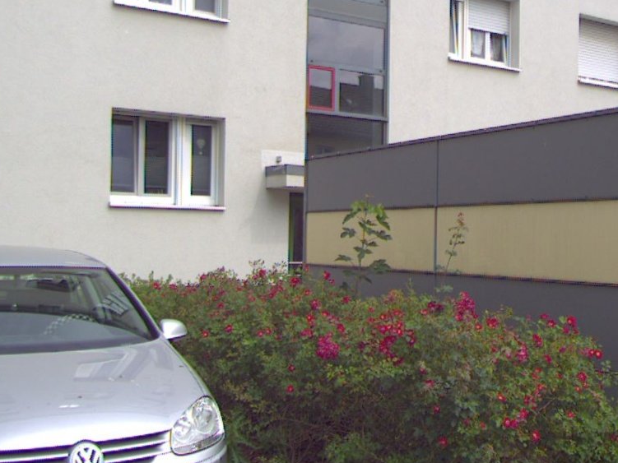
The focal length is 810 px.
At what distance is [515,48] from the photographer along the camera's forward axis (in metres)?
15.5

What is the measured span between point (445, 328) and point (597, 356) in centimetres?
136

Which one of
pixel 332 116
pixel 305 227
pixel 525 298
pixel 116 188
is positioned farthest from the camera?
pixel 332 116

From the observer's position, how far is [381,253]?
24.3ft

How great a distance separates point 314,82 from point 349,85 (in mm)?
930

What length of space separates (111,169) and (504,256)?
24.5ft

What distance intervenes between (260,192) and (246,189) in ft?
0.83

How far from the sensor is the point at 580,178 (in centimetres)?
538

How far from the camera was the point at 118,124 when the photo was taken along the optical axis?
47.6 feet

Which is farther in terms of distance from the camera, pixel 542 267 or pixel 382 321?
pixel 542 267

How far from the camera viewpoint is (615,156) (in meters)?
5.14

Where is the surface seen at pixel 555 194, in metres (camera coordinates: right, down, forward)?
(1.75, -0.25, 5.64)

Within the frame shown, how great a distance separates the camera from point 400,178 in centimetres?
711

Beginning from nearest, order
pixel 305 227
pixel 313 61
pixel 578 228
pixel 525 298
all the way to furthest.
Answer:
pixel 578 228 → pixel 525 298 → pixel 305 227 → pixel 313 61

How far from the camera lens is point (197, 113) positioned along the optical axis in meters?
12.5

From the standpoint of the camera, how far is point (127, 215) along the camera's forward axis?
11709 millimetres

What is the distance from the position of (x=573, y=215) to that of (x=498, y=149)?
2.87 feet

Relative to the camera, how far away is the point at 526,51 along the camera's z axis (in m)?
15.6

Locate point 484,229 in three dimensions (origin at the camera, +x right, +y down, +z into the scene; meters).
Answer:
(1.36, -0.02, 6.22)

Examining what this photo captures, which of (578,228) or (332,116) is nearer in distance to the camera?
(578,228)

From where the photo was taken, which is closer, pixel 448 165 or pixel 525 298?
pixel 525 298

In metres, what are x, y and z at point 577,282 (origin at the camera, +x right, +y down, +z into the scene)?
(1.81, 0.33, 5.39)

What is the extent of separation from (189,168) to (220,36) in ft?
6.53
